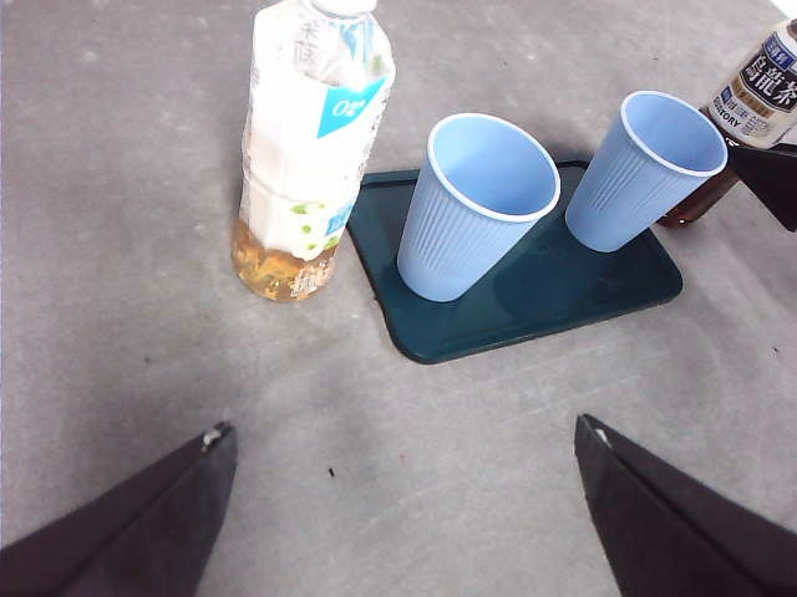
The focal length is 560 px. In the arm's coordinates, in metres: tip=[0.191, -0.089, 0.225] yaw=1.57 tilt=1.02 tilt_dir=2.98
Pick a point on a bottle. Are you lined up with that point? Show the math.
Bottle: at (321, 77)
Where the gripper would land, going straight down: below the image
Gap right in the image ≈ -0.030 m
Gap up in the image ≈ 0.165 m
Image right, in the arm's axes = (cos(yaw), sin(yaw)) = (cos(1.57), sin(1.57)) = (0.001, 1.000)
Image up, in the arm's axes = (-sin(yaw), cos(yaw)) = (-1.000, 0.001)
Move = gap right · image right + gap up · image up = -0.030 · (0.001, 1.000) + 0.165 · (-1.000, 0.001) = (-0.165, -0.030) m
Goal = tip + move = (0.191, -0.089) + (-0.165, -0.030) = (0.026, -0.119) m
Distance to move = √((-0.165)² + (-0.030)²) = 0.168 m
Lined up (within 0.02 m)? 0.168 ≥ 0.02, so no
